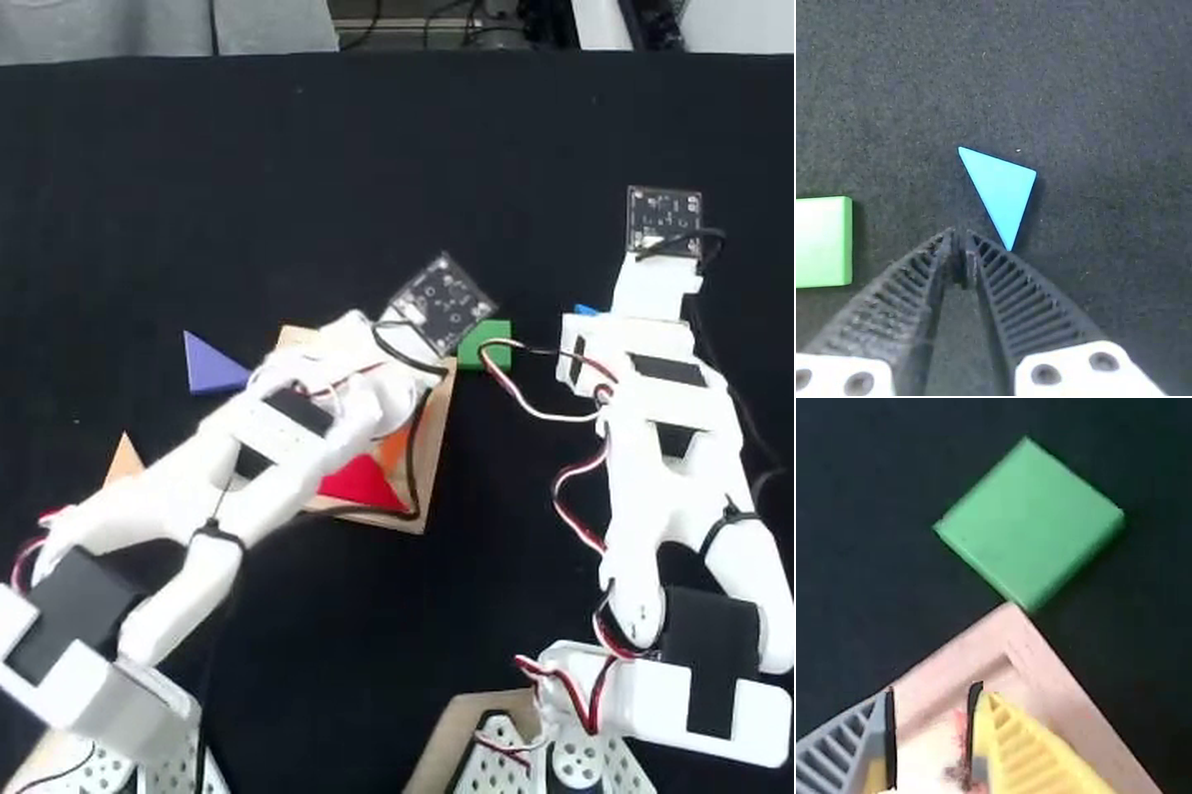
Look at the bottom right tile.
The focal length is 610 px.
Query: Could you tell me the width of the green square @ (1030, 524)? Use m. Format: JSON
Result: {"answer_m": 0.036}
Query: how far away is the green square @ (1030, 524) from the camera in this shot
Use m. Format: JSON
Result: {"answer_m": 0.157}
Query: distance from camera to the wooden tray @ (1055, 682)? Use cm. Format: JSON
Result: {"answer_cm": 14.8}
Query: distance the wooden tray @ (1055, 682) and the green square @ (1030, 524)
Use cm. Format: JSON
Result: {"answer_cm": 4.1}
